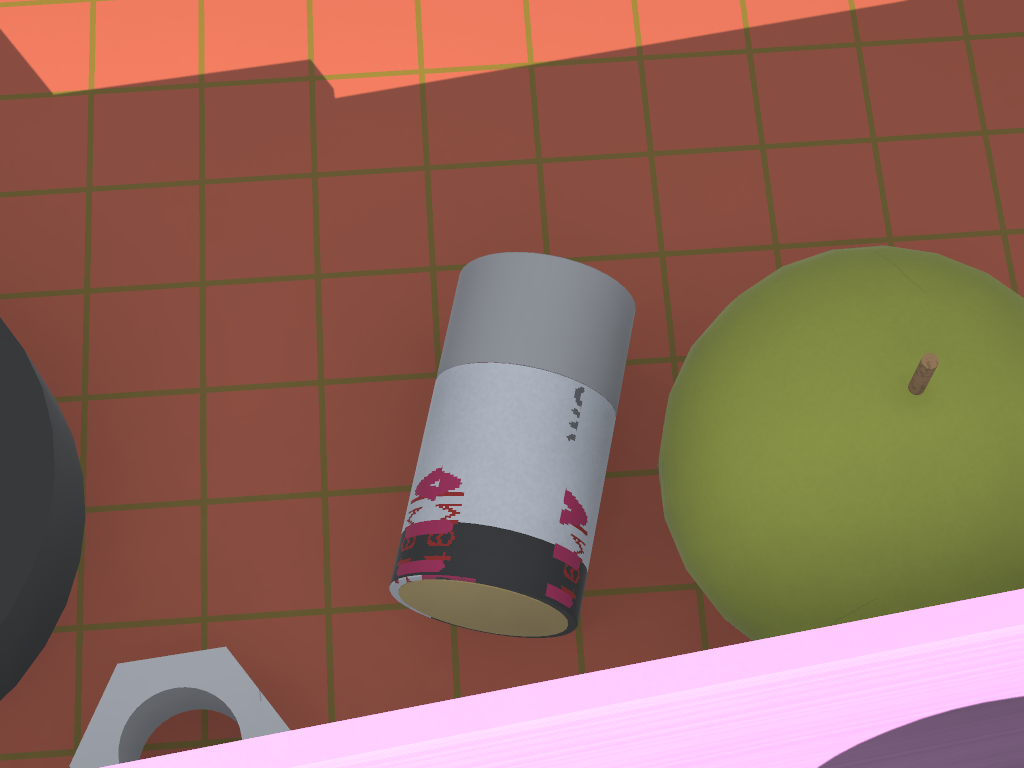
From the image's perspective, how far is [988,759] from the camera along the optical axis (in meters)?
0.302

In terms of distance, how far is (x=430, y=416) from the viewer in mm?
325

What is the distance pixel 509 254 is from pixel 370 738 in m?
0.137

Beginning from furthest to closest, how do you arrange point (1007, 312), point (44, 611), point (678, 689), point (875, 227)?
point (875, 227)
point (44, 611)
point (1007, 312)
point (678, 689)

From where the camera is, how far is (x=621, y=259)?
361 millimetres

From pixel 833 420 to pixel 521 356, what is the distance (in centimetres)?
6.2

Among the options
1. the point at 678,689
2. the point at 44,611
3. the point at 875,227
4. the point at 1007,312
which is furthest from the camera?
the point at 875,227

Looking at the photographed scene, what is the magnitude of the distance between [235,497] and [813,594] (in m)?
0.115

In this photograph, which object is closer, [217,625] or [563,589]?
[563,589]

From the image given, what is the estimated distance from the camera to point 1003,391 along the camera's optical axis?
280 mm

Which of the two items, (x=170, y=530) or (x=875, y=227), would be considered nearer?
(x=170, y=530)

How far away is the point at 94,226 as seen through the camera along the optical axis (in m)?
0.365

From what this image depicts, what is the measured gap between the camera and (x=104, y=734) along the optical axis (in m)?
0.309

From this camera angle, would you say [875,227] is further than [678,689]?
Yes

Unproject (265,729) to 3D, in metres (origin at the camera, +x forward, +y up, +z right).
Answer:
(0.309, -0.058, -0.041)

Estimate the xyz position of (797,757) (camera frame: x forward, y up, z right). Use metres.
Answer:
(0.264, -0.053, 0.041)

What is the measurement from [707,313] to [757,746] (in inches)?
4.90

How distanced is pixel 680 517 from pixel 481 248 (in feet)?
0.282

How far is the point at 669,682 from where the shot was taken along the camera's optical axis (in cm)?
20.7

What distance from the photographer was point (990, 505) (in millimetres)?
276

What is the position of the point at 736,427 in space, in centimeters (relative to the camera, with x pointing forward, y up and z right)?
(28.6, -0.7, 3.5)

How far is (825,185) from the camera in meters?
0.367

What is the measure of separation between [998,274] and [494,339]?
10.6cm
